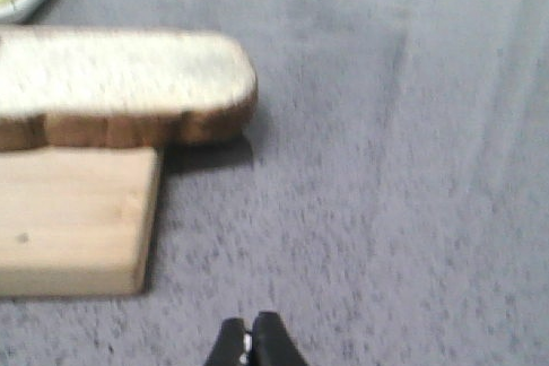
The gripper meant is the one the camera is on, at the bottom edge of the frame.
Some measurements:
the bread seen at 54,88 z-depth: 26.1 centimeters
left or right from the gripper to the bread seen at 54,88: Left
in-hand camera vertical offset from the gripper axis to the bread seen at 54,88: Up by 3.1 centimeters
